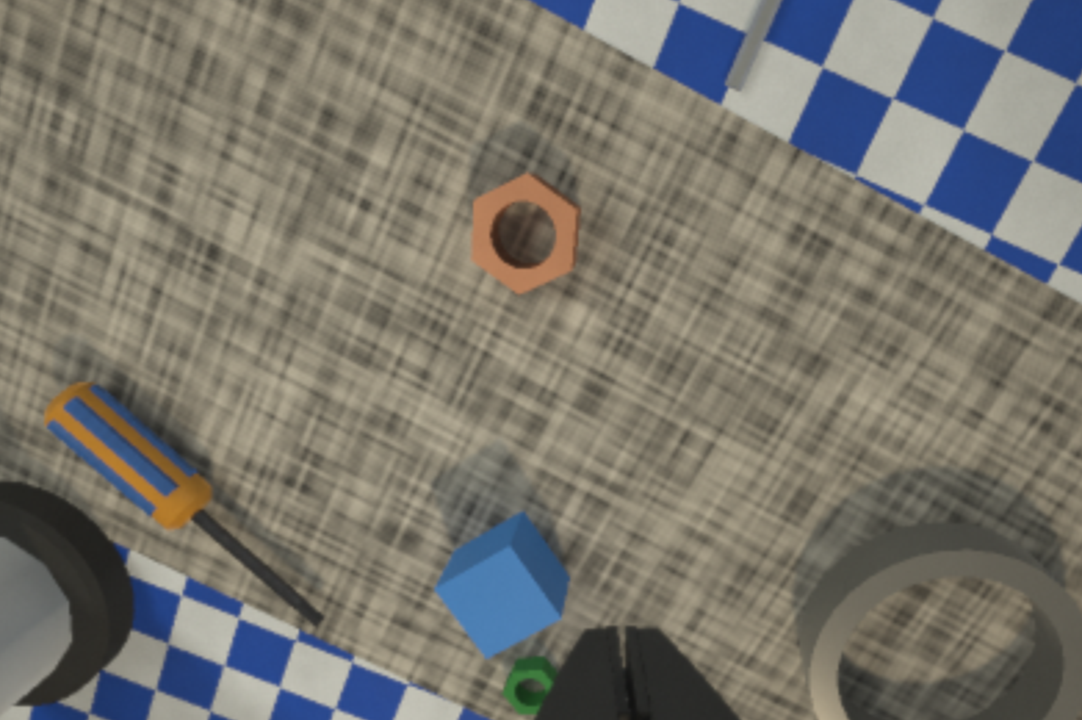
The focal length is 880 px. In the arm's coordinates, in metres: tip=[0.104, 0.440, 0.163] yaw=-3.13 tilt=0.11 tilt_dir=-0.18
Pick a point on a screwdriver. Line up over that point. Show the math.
Screwdriver: pixel (150, 474)
Where the gripper would land: (640, 379)
Error right in the picture ≈ -0.169 m
Error up in the picture ≈ -0.032 m
Picture right, in the arm's axes = (cos(yaw), sin(yaw)) = (cos(-3.13), sin(-3.13)) = (-1.000, -0.012)
Picture up, in the arm's axes = (-sin(yaw), cos(yaw)) = (0.012, -1.000)
Move = error right × picture right + error up × picture up = -0.169 × (-1.000, -0.012) + (-0.032) × (0.012, -1.000) = (0.169, 0.034) m
Target = tip + move = (0.104, 0.440) + (0.169, 0.034) = (0.273, 0.474) m
Length of the move = √(0.169² + 0.034²) = 0.172 m
Already lined up (within 0.02 m)? 0.172 ≥ 0.02, so no
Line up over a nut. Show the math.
Nut: pixel (496, 250)
Where the gripper would land: (640, 379)
Error right in the picture ≈ -0.046 m
Error up in the picture ≈ 0.045 m
Picture right, in the arm's axes = (cos(yaw), sin(yaw)) = (cos(-3.13), sin(-3.13)) = (-1.000, -0.012)
Picture up, in the arm's axes = (-sin(yaw), cos(yaw)) = (0.012, -1.000)
Move = error right × picture right + error up × picture up = -0.046 × (-1.000, -0.012) + 0.045 × (0.012, -1.000) = (0.047, -0.044) m
Target = tip + move = (0.104, 0.440) + (0.047, -0.044) = (0.151, 0.396) m
Length of the move = √(0.047² + (-0.044)²) = 0.064 m
Already lined up (within 0.02 m)? 0.064 ≥ 0.02, so no
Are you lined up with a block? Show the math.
Block: pixel (505, 585)
Where the gripper would land: (640, 379)
Error right in the picture ≈ -0.044 m
Error up in the picture ≈ -0.064 m
Picture right, in the arm's axes = (cos(yaw), sin(yaw)) = (cos(-3.13), sin(-3.13)) = (-1.000, -0.012)
Picture up, in the arm's axes = (-sin(yaw), cos(yaw)) = (0.012, -1.000)
Move = error right × picture right + error up × picture up = -0.044 × (-1.000, -0.012) + (-0.064) × (0.012, -1.000) = (0.043, 0.065) m
Target = tip + move = (0.104, 0.440) + (0.043, 0.065) = (0.147, 0.505) m
Length of the move = √(0.043² + 0.065²) = 0.078 m
Lined up (within 0.02 m)? 0.078 ≥ 0.02, so no
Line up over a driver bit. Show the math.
Driver bit: pixel (759, 29)
Where the gripper would land: (640, 379)
Error right in the picture ≈ 0.033 m
Error up in the picture ≈ 0.110 m
Picture right, in the arm's axes = (cos(yaw), sin(yaw)) = (cos(-3.13), sin(-3.13)) = (-1.000, -0.012)
Picture up, in the arm's axes = (-sin(yaw), cos(yaw)) = (0.012, -1.000)
Move = error right × picture right + error up × picture up = 0.033 × (-1.000, -0.012) + 0.110 × (0.012, -1.000) = (-0.032, -0.110) m
Target = tip + move = (0.104, 0.440) + (-0.032, -0.110) = (0.072, 0.330) m
Length of the move = √((-0.032)² + (-0.110)²) = 0.115 m
Already lined up (within 0.02 m)? 0.115 ≥ 0.02, so no
